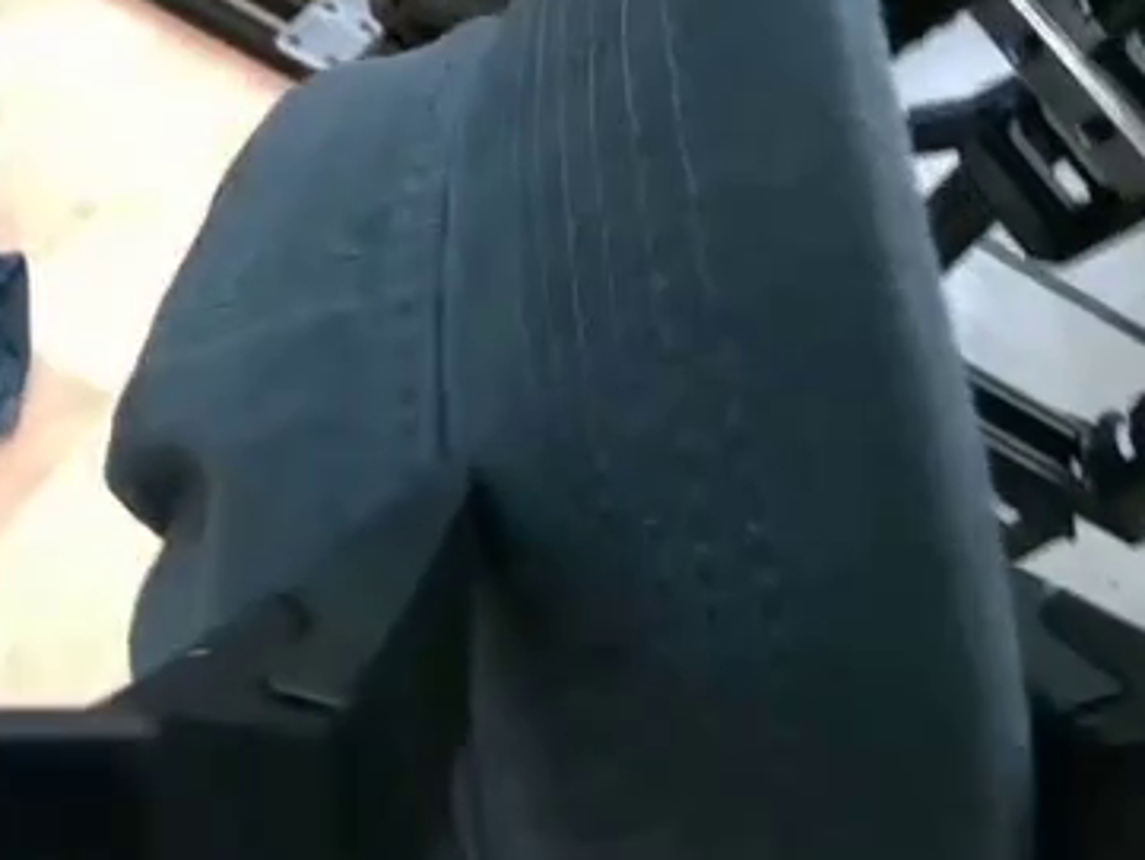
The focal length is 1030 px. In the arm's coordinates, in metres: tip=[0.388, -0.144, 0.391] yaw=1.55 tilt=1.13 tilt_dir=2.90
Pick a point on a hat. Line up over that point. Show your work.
Hat: at (562, 268)
Spot straight below the gripper: below the picture
Gap right in the picture ≈ -0.018 m
Gap up in the picture ≈ 0.006 m
Picture right, in the arm's axes = (cos(yaw), sin(yaw)) = (cos(1.55), sin(1.55)) = (0.021, 1.000)
Picture up, in the arm's axes = (-sin(yaw), cos(yaw)) = (-1.000, 0.021)
Move = gap right × picture right + gap up × picture up = -0.018 × (0.021, 1.000) + 0.006 × (-1.000, 0.021) = (-0.006, -0.018) m
Goal = tip + move = (0.388, -0.144) + (-0.006, -0.018) = (0.382, -0.162) m
Distance to move = √((-0.006)² + (-0.018)²) = 0.019 m
Lined up already (within 0.02 m)? 0.019 < 0.02, so yes
